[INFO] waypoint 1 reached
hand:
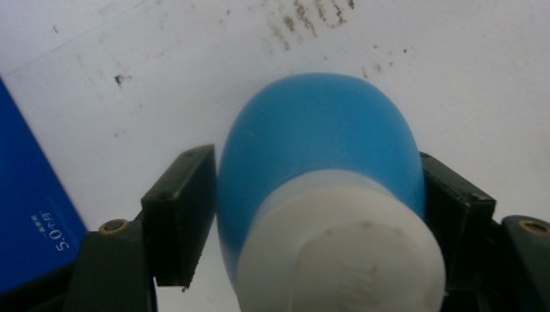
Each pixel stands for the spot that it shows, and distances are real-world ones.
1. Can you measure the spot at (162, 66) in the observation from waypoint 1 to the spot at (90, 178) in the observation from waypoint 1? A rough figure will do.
Roughly 11 cm.
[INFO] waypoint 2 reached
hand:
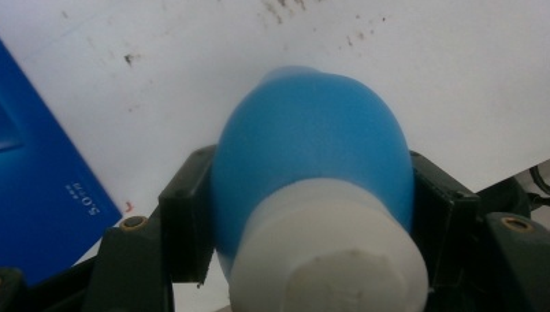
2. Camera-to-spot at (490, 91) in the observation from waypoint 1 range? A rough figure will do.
Depth: 22 cm.
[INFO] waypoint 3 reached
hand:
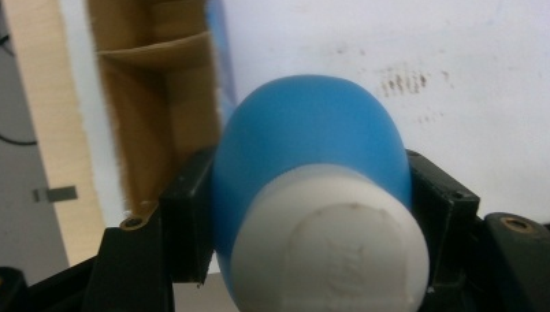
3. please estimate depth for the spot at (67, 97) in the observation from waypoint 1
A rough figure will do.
Maybe 23 cm.
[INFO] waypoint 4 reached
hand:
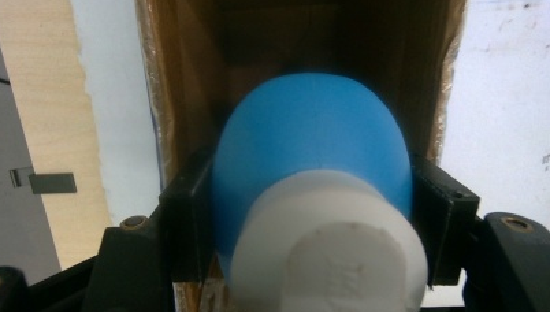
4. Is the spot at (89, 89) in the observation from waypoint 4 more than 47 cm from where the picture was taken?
no
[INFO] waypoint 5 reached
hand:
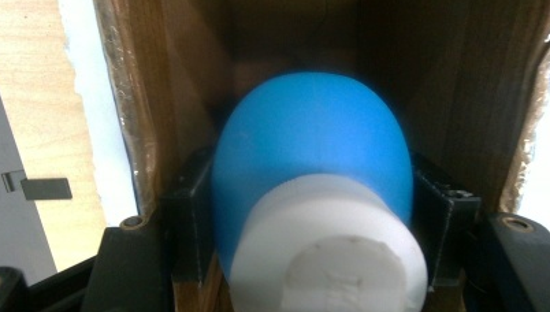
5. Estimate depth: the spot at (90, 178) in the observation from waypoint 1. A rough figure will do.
24 cm from the camera.
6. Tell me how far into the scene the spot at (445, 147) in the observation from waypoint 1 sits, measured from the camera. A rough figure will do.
Approximately 23 cm.
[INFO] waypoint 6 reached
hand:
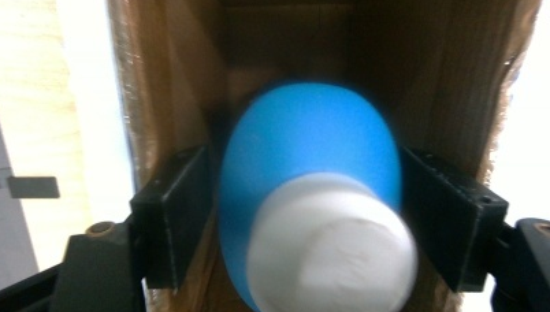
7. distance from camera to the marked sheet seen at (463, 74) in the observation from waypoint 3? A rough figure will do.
Depth: 42 cm.
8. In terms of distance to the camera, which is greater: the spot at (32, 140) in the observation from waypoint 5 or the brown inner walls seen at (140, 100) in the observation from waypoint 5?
The spot at (32, 140) in the observation from waypoint 5 is further away.
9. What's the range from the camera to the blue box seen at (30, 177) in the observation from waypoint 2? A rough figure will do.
Approximately 21 cm.
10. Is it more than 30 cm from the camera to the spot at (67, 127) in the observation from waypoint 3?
yes
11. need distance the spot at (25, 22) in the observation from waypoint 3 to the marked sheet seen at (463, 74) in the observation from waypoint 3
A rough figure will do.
I get 62 cm.
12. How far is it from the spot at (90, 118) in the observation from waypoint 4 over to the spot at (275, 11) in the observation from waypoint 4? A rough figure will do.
They're about 20 cm apart.
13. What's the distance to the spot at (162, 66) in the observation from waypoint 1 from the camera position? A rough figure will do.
The spot at (162, 66) in the observation from waypoint 1 sits about 22 cm away.
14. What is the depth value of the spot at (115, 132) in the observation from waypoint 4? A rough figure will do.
Estimated at 27 cm.
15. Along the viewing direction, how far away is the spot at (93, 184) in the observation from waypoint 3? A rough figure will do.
Roughly 44 cm from the viewpoint.
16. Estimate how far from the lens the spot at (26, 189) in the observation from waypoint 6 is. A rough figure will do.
It's roughly 28 cm from the lens.
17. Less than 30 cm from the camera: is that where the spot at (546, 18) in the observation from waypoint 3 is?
no
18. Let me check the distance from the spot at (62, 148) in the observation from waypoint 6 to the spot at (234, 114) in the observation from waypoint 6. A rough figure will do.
Estimated: 16 cm.
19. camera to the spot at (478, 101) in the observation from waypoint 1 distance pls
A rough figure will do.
Roughly 22 cm.
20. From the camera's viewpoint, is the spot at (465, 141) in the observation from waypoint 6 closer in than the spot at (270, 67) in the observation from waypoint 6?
yes
